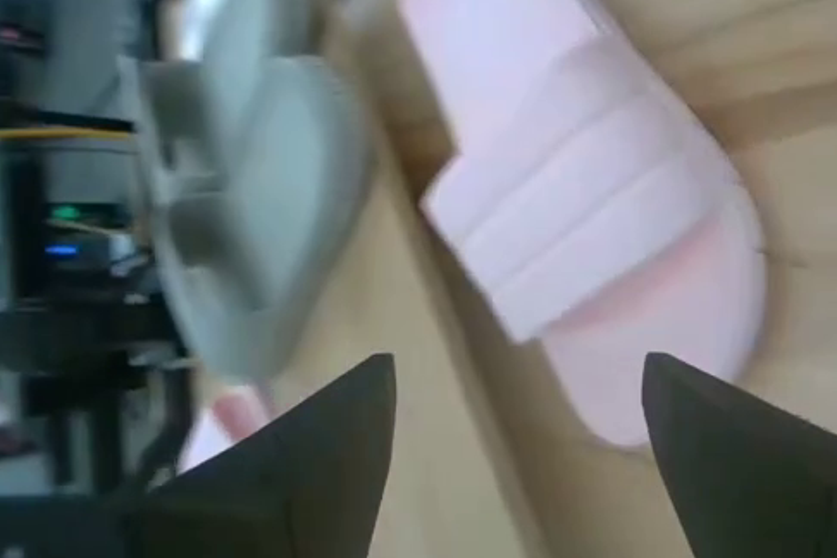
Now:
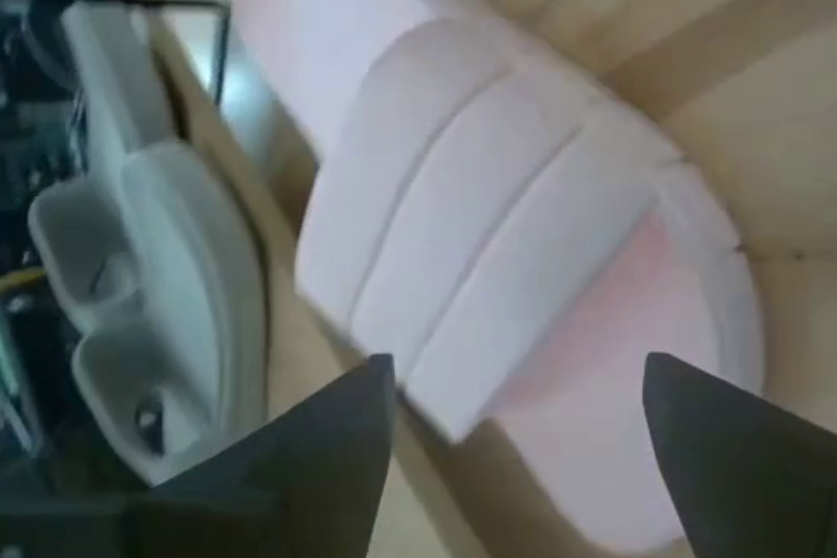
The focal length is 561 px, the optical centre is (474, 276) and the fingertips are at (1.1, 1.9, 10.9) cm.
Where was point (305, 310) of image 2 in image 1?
[402, 223]
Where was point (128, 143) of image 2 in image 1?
[273, 44]
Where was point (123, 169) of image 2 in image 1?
[258, 65]
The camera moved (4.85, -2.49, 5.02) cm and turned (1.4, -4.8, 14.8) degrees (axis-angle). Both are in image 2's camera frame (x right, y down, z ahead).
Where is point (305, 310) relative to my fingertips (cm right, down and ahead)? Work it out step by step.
In image 1: (402, 223)
Lens distortion: small
Without the rotation = (402, 223) rotated by (-1.4, 4.8, -14.8) degrees = (440, 251)
Disparity in x = 440 − 305 = 135 px
Pixels from centre = 440 − 474 = -34 px
Depth = (focal length × move right − pixels from centre × move ahead) ÷ disparity = (561 × 4.85 − (-34) × 5.02) ÷ 135 = (2720.85 − (-170.68)) ÷ 135 = 2891.53 ÷ 135 = 21.4 cm
Right of the camera = (x − centre x) × depth ÷ focal length = (305 − 474) × 21.4 ÷ 561 = -6.4 cm
Down from the camera = (y − centre y) × depth ÷ focal length = (310 − 276) × 21.4 ÷ 561 = 1.3 cm
Offset = (right, down, depth) − fingertips = (-6.4, 1.3, 21.4) − (1.1, 1.9, 10.9) = (-7.5, -0.6, 10.5) cm
Between the fingers? no
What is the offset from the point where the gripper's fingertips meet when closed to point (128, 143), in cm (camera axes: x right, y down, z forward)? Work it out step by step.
In image 1: (273, 44)
Lens distortion: small
Without the rotation = (273, 44) rotated by (-1.4, 4.8, -14.8) degrees = (277, 117)
Disparity in x = 277 − 128 = 149 px
Pixels from centre = 277 − 474 = -197 px
Depth = (focal length × move right − pixels from centre × move ahead) ÷ disparity = (561 × 4.85 − (-197) × 5.02) ÷ 149 = (2720.85 − (-988.94)) ÷ 149 = 3709.79 ÷ 149 = 24.9 cm
Right of the camera ≈ -15.5 cm
Down from the camera ≈ -6.0 cm
Offset = (right, down, depth) − fingertips = (-15.5, -6.0, 24.9) − (1.1, 1.9, 10.9) = (-16.6, -7.9, 14.0) cm
Between the fingers? no
